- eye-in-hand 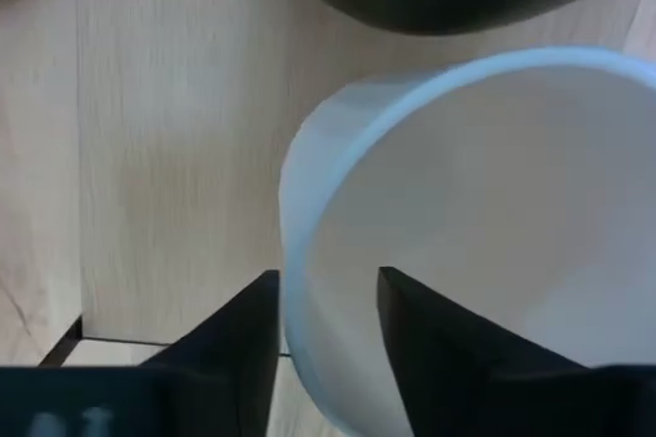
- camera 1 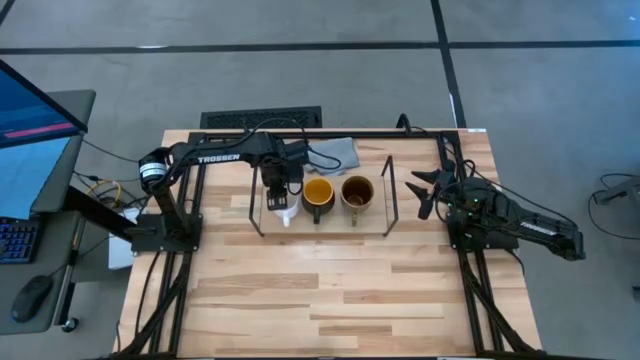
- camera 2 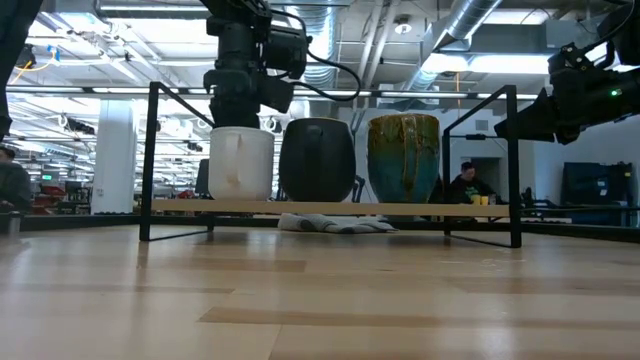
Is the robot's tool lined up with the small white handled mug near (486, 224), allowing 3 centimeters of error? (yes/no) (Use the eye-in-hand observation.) No
